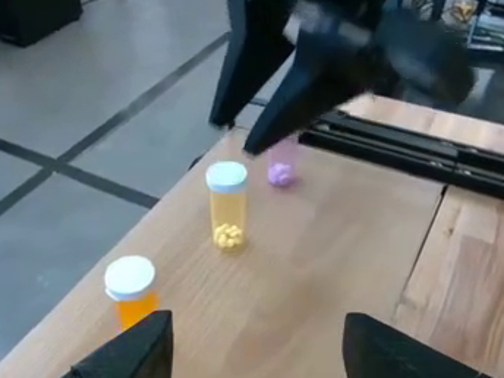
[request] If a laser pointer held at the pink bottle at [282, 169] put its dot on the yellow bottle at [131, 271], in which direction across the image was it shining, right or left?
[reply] left
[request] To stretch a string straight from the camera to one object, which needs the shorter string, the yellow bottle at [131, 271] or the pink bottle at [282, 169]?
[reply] the yellow bottle
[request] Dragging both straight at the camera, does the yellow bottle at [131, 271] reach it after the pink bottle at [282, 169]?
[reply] no
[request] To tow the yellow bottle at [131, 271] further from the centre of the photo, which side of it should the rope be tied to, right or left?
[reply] left
